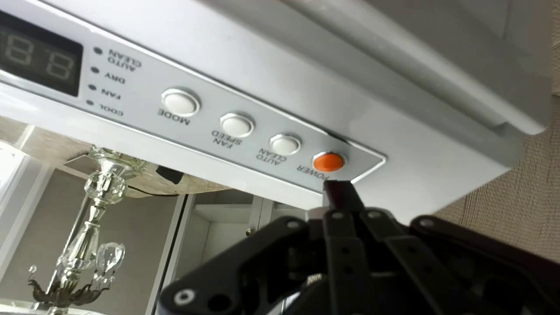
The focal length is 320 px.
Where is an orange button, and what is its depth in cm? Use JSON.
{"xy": [329, 161], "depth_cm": 16.5}
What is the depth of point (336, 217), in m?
0.126
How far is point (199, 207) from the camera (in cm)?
175.5
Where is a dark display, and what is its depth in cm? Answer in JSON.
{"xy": [40, 55], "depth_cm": 12.0}
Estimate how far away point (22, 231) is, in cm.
111.8
